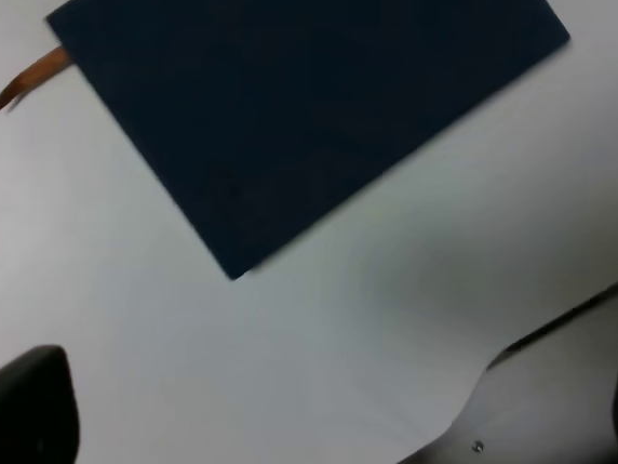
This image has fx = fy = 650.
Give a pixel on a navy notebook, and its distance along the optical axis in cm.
column 301, row 93, 33 cm
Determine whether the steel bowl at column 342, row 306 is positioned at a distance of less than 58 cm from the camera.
Not in view
